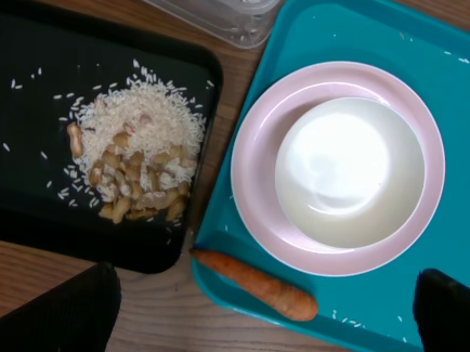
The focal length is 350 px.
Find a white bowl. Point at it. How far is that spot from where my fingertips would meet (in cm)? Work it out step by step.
Where the fingertips would meet: at (265, 282), depth ≈ 9.5 cm
White bowl: at (350, 156), depth ≈ 31.4 cm
Ahead = object depth - fingertip depth = 31.4 - 9.5 = 21.9 cm
Right of the fingertips ≈ 7.4 cm
Down from the fingertips ≈ -3.5 cm
Distance = √(ahead² + right² + down²) = √(21.9² + 7.4² + (-3.5)²) = 23.4 cm
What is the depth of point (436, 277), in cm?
8.6
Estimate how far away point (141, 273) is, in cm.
32.4
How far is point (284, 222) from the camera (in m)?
0.31
